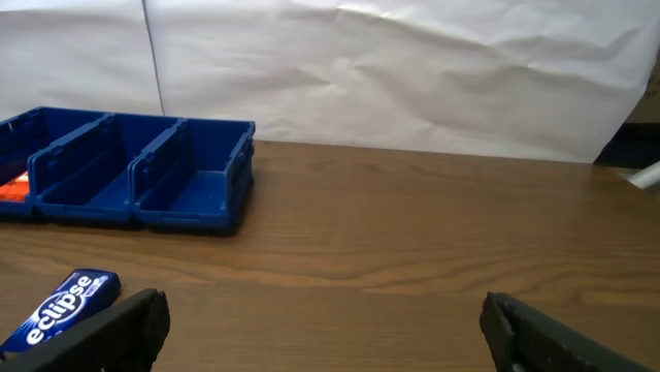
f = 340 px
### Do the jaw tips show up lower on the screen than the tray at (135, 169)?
Yes

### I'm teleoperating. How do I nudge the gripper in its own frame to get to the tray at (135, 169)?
Left 20.1 centimeters, down 7.1 centimeters, forward 23.4 centimeters

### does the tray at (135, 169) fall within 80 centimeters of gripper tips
Yes

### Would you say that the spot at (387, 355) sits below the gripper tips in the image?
Yes

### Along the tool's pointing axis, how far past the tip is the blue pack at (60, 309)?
9.1 centimeters

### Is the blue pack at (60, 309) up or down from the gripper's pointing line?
Down

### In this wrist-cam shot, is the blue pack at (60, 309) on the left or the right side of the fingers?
Left

